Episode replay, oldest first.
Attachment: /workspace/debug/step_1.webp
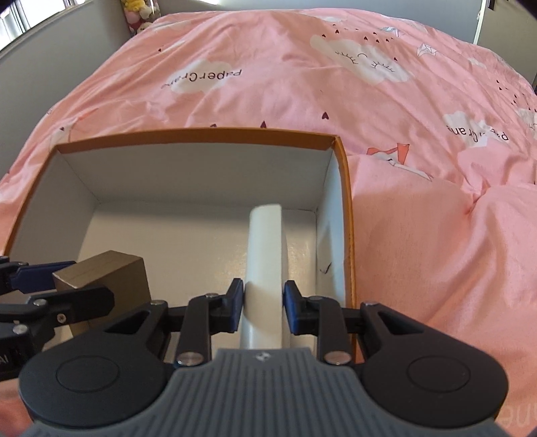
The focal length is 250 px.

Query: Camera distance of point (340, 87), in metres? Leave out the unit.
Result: 0.369
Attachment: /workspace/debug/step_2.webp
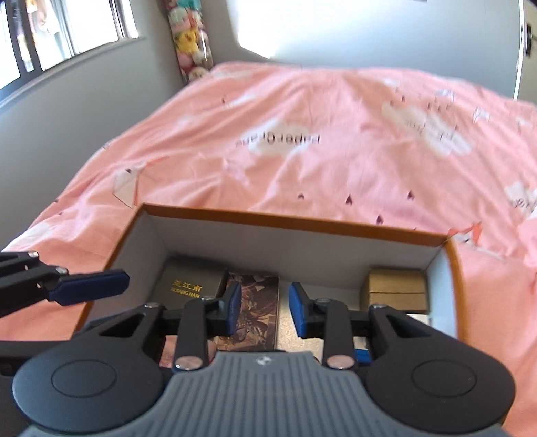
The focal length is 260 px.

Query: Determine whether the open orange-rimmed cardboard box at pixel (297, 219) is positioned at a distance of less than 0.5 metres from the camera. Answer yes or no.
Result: Yes.
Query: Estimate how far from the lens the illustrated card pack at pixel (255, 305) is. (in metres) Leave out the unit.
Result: 0.258
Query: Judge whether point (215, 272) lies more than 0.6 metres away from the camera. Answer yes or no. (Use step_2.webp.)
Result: No.
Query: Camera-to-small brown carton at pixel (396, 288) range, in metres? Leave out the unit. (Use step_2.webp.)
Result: 0.215
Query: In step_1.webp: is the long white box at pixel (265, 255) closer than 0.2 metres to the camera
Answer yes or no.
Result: Yes.
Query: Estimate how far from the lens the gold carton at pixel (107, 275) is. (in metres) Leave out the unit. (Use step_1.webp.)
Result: 0.131
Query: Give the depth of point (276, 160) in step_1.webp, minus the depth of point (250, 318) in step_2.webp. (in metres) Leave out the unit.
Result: -0.040
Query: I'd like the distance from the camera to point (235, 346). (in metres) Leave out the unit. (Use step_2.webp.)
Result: 0.231
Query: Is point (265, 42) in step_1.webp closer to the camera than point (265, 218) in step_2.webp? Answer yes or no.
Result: No.
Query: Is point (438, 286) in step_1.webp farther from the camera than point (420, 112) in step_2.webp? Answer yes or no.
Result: No.
